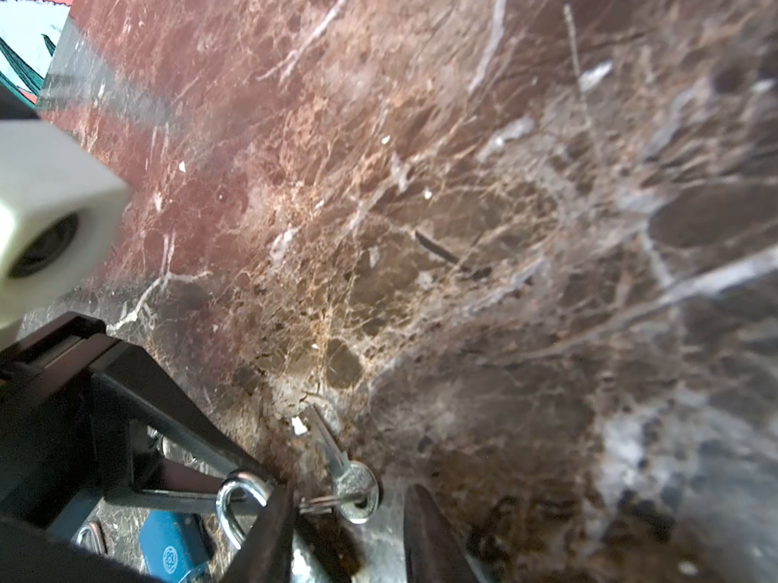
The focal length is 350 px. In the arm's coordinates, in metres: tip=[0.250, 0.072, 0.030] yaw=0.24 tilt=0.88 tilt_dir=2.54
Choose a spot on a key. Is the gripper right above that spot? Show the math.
Key: at (354, 480)
Going straight down, the gripper lands at: (378, 484)
Gap right in the picture: about -0.009 m
Gap up in the picture: about -0.001 m
Picture right, in the arm's axes = (cos(yaw), sin(yaw)) = (cos(0.24), sin(0.24)) = (0.971, 0.238)
Picture up, in the arm's axes = (-sin(yaw), cos(yaw)) = (-0.238, 0.971)
Move = gap right * picture right + gap up * picture up = -0.009 * (0.971, 0.238) + (-0.001) * (-0.238, 0.971) = (-0.009, -0.003) m
Target = tip + move = (0.250, 0.072) + (-0.009, -0.003) = (0.241, 0.069) m
Length of the move = sqrt((-0.009)^2 + (-0.003)^2) = 0.009 m
Lined up (within 0.02 m)? 0.009 < 0.02, so yes
